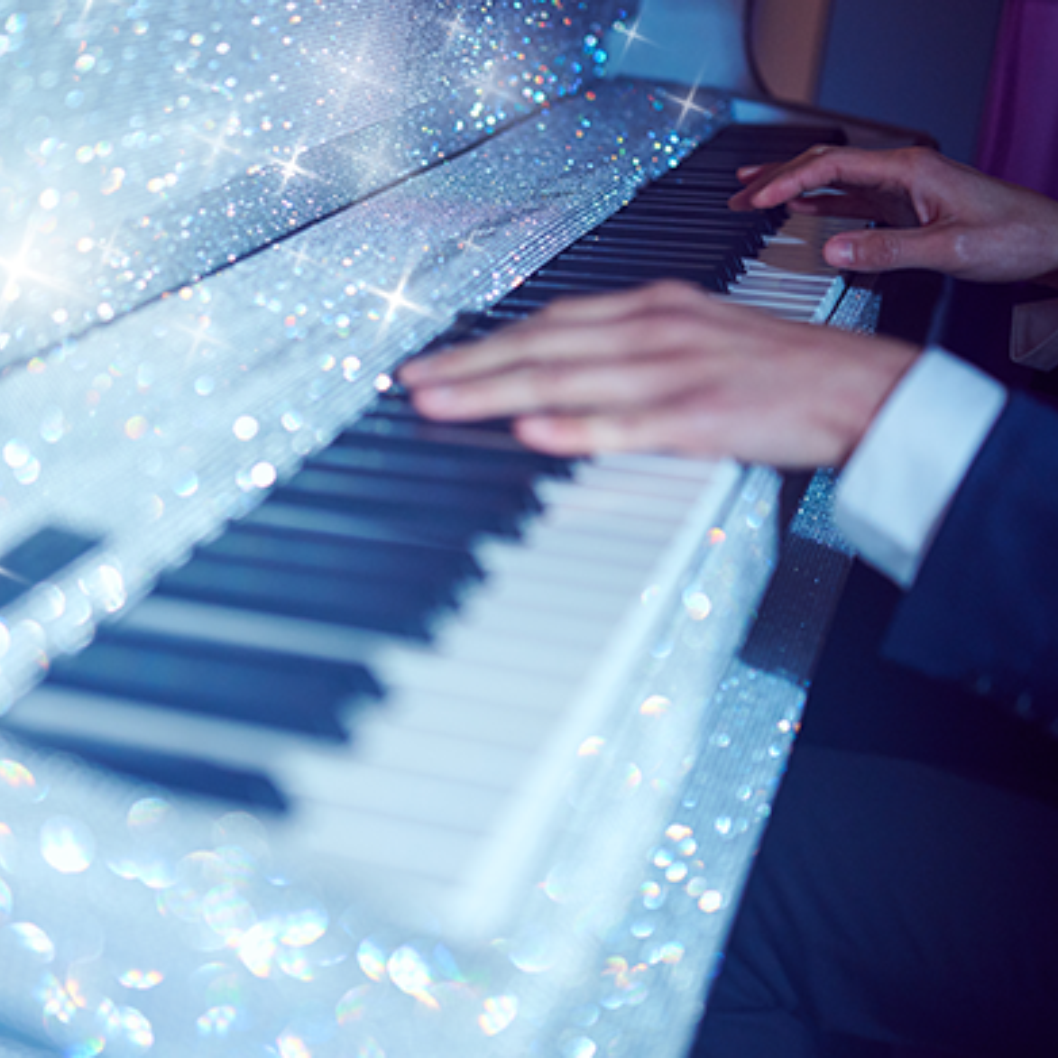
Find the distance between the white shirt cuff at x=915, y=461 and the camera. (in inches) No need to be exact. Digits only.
18
